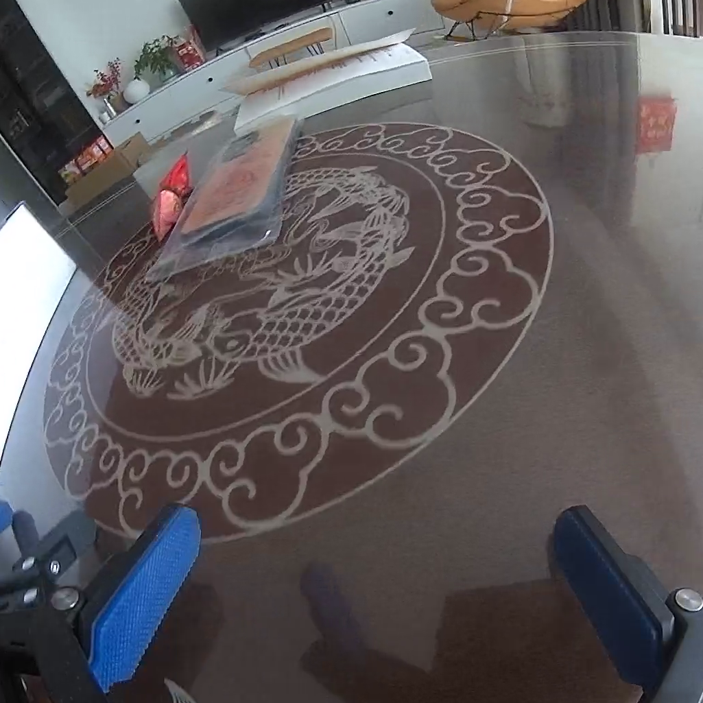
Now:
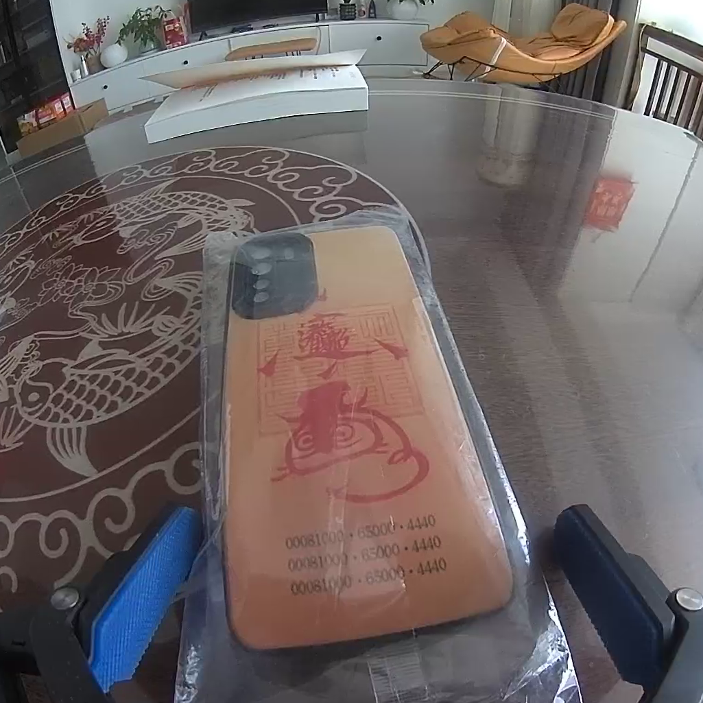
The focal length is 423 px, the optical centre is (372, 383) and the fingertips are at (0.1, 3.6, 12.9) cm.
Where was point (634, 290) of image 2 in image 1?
[701, 209]
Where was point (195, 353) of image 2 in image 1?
[382, 275]
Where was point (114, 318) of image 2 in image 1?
[292, 269]
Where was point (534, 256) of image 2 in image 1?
[599, 193]
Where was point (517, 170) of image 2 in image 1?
[560, 111]
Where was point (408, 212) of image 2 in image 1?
[507, 152]
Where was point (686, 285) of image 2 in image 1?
out of view
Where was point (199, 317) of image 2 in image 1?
[372, 252]
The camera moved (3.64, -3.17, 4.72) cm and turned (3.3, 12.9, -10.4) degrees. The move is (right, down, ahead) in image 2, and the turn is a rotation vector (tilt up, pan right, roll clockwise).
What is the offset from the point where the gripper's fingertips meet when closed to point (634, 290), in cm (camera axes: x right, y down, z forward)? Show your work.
In image 1: (701, 209)
Lens distortion: too large to triangulate
Estimated depth ~ 18.1 cm
Right of the camera ~ 13.3 cm
Down from the camera ~ -4.7 cm
From the fingertips = (right, down, depth) - fingertips = (13.3, -4.7, 18.1) - (0.1, 3.6, 12.9) = (13.2, -8.3, 5.2) cm
Would the fingertips close on that exact spot? no
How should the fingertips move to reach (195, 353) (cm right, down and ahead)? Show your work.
In image 1: (382, 275)
Lens distortion: too large to triangulate
Estimated depth ~ 15.5 cm
Right of the camera ~ -6.9 cm
Down from the camera ~ -1.2 cm
From the fingertips = (right, down, depth) - fingertips = (-6.9, -1.2, 15.5) - (0.1, 3.6, 12.9) = (-7.0, -4.8, 2.6) cm
Would the fingertips close on that exact spot? no
